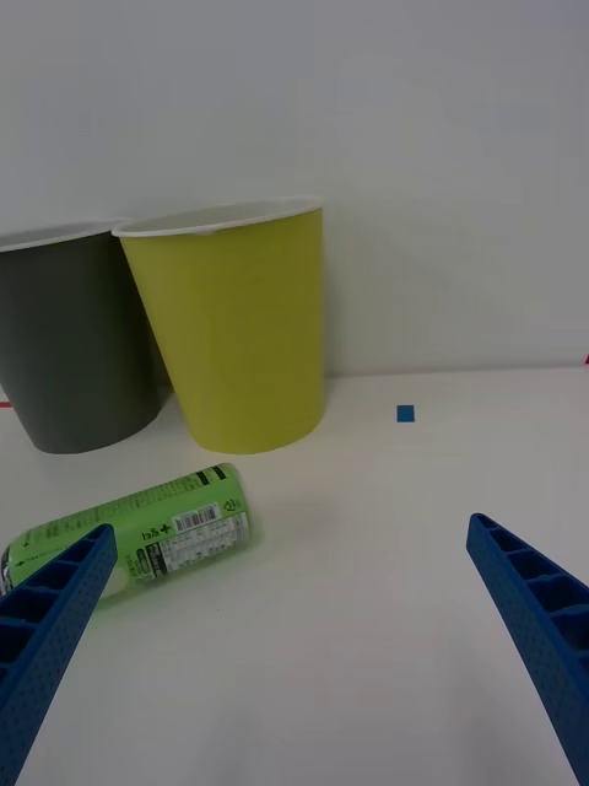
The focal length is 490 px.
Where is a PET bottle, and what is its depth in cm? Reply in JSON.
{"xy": [147, 537], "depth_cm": 32.9}
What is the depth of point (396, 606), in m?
0.313
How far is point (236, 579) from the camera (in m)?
0.350
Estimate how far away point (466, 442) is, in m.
0.469
